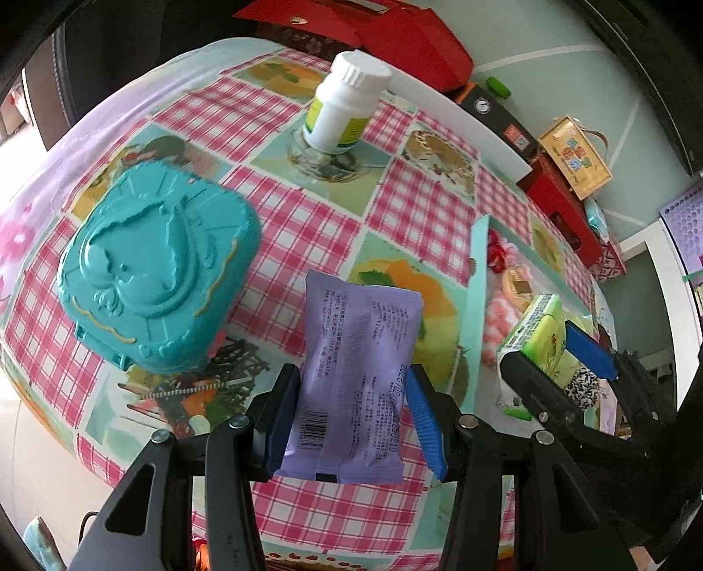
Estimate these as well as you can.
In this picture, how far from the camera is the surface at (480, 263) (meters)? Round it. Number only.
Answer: 0.23
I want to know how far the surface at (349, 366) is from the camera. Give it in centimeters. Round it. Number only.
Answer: 12
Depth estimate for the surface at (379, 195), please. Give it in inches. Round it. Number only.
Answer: 10
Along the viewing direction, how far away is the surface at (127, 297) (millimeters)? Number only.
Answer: 69
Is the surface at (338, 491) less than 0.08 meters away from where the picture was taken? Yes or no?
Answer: No
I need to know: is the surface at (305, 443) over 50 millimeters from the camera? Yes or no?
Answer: Yes
